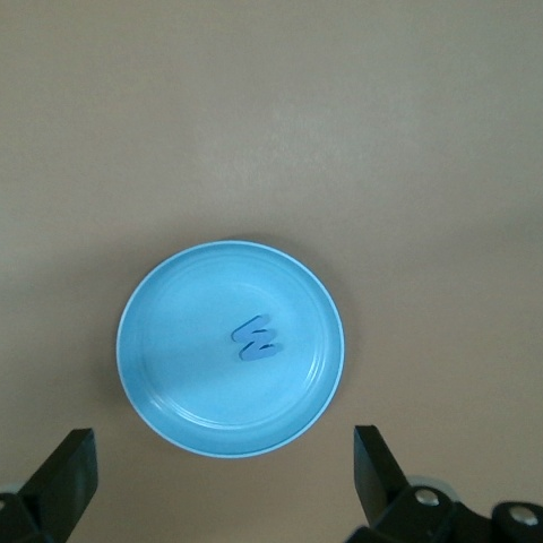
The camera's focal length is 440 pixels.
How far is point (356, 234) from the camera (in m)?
0.394
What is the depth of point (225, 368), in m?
0.400
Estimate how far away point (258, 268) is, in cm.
38.3
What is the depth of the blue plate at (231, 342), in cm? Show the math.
Real size ≈ 19.6 cm
Opposite edges: (117, 349), (343, 349)
Apparent size = 343 - 117 = 226 px
Depth = focal length * real size / apparent size = 440 * 19.6 / 226 = 38.2 cm
